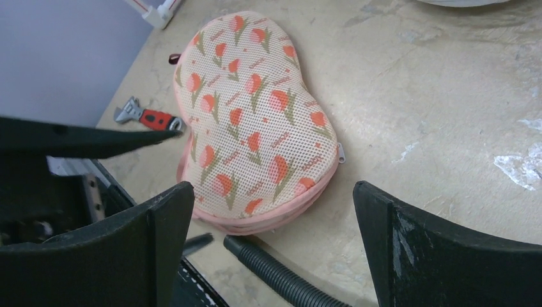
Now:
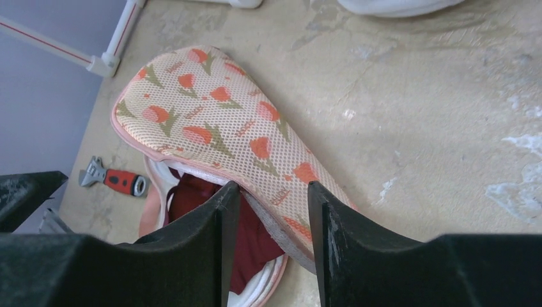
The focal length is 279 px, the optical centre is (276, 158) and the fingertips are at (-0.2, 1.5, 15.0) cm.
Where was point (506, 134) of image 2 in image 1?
[522, 117]
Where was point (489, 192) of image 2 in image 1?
[497, 162]
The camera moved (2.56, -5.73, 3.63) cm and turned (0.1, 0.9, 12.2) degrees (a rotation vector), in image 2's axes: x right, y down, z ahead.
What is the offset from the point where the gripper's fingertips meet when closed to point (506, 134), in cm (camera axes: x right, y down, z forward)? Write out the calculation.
Same point in image 1: (522, 117)
Lens distortion: small
Corrected for the turn = (522, 117) rotated by (-0.1, -0.9, -12.2) degrees = (500, 68)
Shift in y = 68 - 134 = -66 px
Pixels from centre = 68 - 158 = -90 px
Depth = (focal length * move down - pixels from centre * move ahead) / shift = (279 * (-5.73) - (-90) * 3.63) / (-66) = (-1598.67 - (-326.7)) / (-66) = -1271.97 / (-66) = 19.3 cm
Right of the camera: about 16.2 cm
Down from the camera: about -1.7 cm
Offset = (right, down, depth) - fingertips = (16.2, -1.7, 19.3) - (-0.2, 1.5, 15.0) = (16.4, -3.2, 4.3) cm
If I closed now, would that point be between the fingertips? no
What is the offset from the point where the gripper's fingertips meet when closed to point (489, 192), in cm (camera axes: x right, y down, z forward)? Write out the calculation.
Same point in image 1: (497, 162)
Lens distortion: small
Corrected for the turn = (497, 162) rotated by (-0.1, -0.9, -12.2) degrees = (486, 117)
Shift in y = 117 - 192 = -75 px
Pixels from centre = 117 - 158 = -41 px
Depth = (focal length * move down - pixels from centre * move ahead) / shift = (279 * (-5.73) - (-41) * 3.63) / (-75) = (-1598.67 - (-148.83)) / (-75) = -1449.84 / (-75) = 19.3 cm
Right of the camera: about 15.0 cm
Down from the camera: about 2.4 cm
Offset = (right, down, depth) - fingertips = (15.0, 2.4, 19.3) - (-0.2, 1.5, 15.0) = (15.2, 0.9, 4.3) cm
If I closed now, would that point be between the fingertips? no
